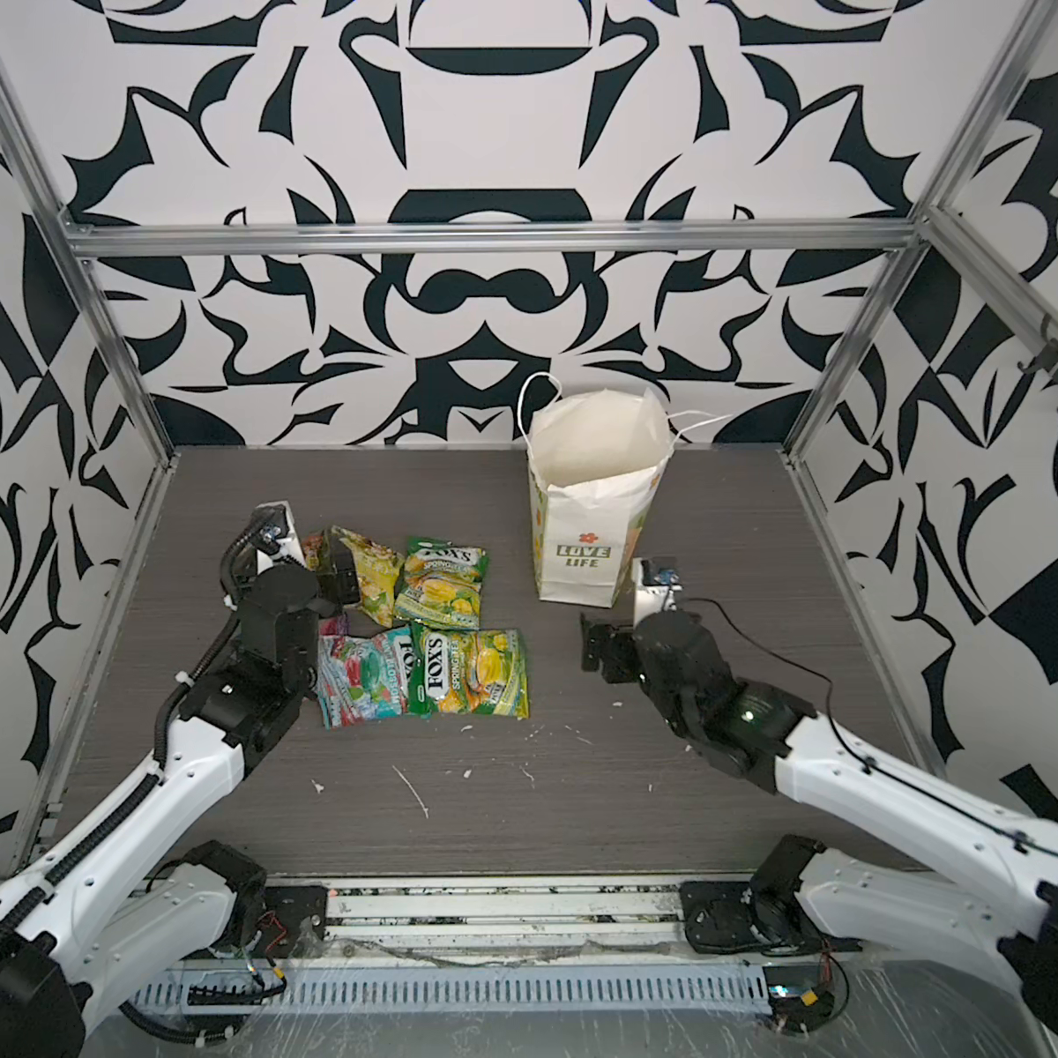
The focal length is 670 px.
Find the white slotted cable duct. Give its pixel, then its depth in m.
(568, 985), 0.717 m
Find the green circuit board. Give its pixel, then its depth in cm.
(796, 994), 71.9 cm
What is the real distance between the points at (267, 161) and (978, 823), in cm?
100.6
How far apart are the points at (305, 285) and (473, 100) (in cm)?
35.4
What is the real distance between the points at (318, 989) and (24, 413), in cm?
79.2
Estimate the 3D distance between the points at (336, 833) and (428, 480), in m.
0.620
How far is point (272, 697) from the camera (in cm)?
58.9
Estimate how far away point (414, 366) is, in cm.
115.0
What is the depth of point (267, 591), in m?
0.585
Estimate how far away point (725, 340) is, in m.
1.114
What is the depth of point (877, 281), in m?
1.006
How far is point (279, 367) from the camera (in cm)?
115.0
